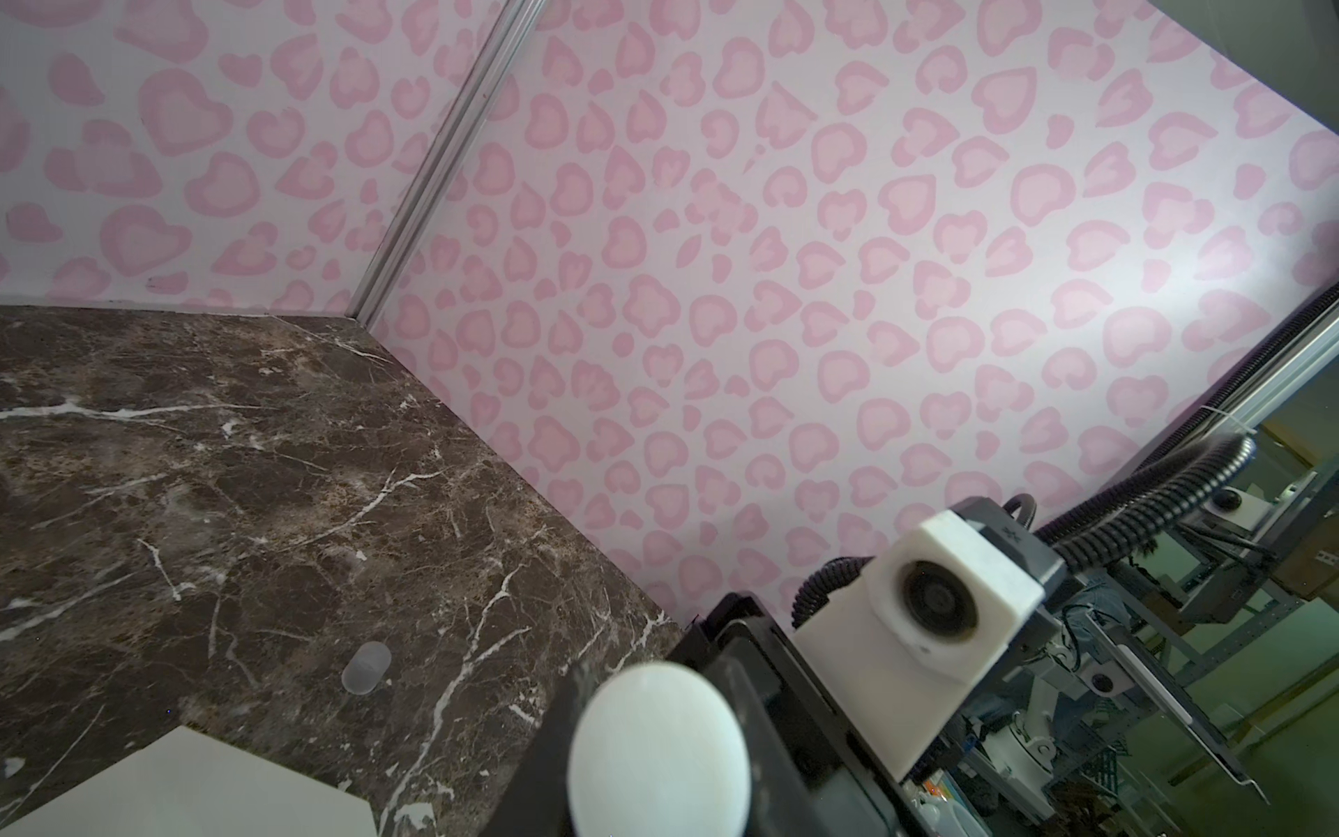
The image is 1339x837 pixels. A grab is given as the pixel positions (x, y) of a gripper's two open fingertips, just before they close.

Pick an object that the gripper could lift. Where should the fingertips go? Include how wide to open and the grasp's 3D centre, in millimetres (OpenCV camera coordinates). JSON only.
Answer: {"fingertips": [[349, 637], [379, 707]], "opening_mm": 59, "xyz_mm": [-220, 182, 359]}

